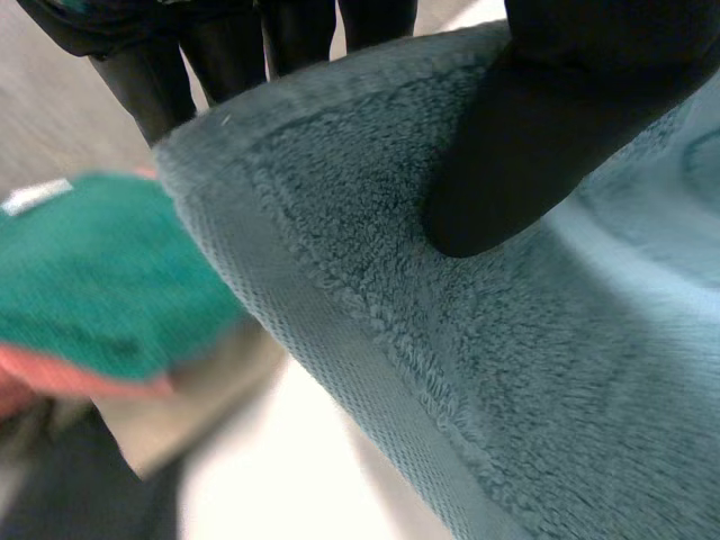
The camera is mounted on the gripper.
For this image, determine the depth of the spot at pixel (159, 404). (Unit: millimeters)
About 281 millimetres
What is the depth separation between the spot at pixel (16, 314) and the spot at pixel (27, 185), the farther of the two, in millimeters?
About 326 millimetres
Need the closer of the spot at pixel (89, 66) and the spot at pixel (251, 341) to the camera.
The spot at pixel (251, 341)
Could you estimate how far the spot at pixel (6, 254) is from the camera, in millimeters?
About 259 millimetres
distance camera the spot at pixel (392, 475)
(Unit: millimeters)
About 230 millimetres
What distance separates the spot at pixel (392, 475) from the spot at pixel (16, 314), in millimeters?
About 208 millimetres
